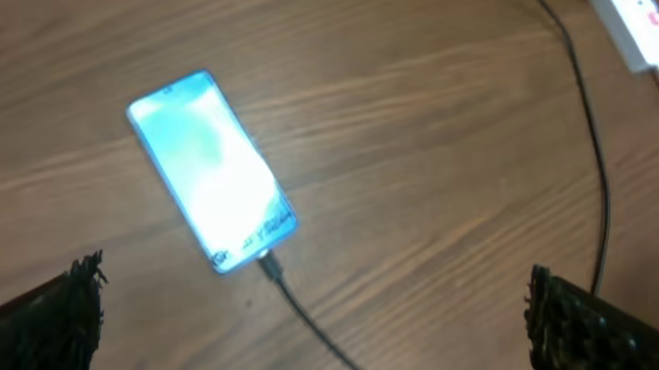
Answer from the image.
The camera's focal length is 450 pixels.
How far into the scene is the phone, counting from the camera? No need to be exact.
36 centimetres
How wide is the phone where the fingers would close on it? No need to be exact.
8 centimetres
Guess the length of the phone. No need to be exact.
16 centimetres
